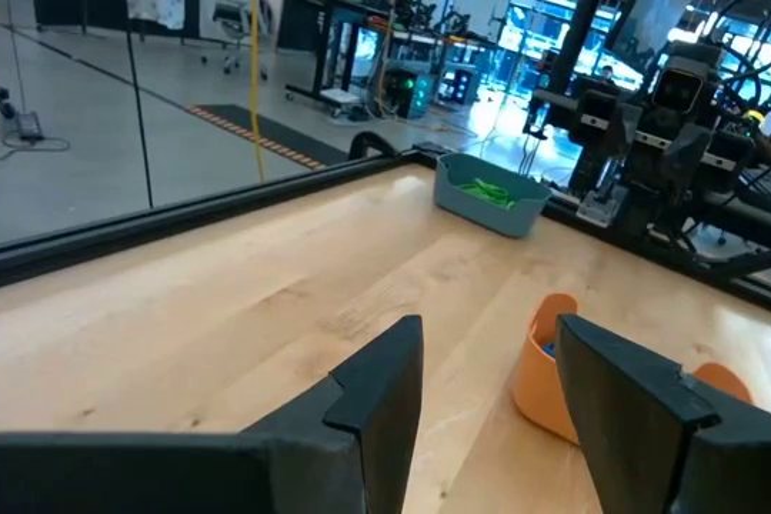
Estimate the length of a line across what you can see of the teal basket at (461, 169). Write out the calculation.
Real span ~ 14.2 cm
Edge pixels: (437, 173), (537, 215)
Apparent span = sqrt((537 - 437)**2 + (215 - 173)**2) = 108 px
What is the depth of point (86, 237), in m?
0.328
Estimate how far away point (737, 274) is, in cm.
65.4
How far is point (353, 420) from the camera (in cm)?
6.0
